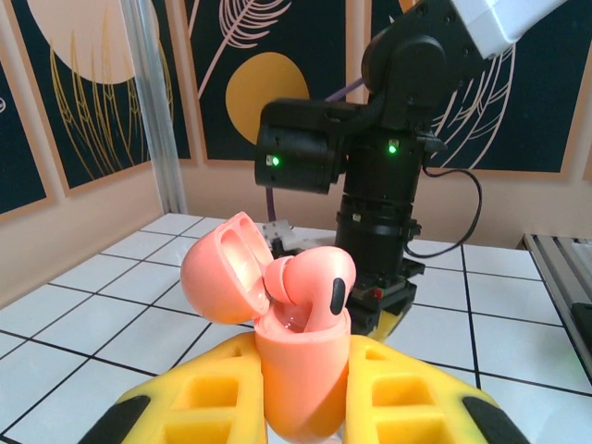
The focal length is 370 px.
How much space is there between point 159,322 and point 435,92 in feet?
1.324

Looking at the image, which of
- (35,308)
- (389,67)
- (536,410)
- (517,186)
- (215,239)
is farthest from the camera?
(517,186)

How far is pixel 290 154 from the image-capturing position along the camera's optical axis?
10.44 inches

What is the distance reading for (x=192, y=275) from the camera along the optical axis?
8.2 centimetres

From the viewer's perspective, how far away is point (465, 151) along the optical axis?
617mm

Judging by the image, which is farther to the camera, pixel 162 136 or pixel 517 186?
pixel 162 136

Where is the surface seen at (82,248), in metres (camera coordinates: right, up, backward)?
(-0.386, -0.044, -0.663)

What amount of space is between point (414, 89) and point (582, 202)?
1.761ft

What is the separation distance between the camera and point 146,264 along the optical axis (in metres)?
0.599

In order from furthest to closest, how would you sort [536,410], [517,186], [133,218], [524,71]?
[133,218], [517,186], [524,71], [536,410]

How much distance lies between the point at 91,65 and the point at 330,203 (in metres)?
0.504

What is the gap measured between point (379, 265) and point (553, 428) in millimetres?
207

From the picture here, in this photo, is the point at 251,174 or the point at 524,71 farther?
the point at 251,174

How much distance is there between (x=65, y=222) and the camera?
0.625 m

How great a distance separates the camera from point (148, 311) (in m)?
0.481

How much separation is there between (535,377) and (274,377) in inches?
15.00

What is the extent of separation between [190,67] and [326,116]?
580 millimetres

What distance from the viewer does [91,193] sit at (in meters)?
0.670

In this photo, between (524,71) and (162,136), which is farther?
(162,136)

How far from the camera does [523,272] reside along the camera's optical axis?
0.521m

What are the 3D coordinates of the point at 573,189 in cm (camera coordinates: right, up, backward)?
(45.0, 5.6, -58.4)

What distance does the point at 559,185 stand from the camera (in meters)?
0.589

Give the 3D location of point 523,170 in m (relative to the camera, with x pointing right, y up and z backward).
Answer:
(0.378, 0.088, -0.598)
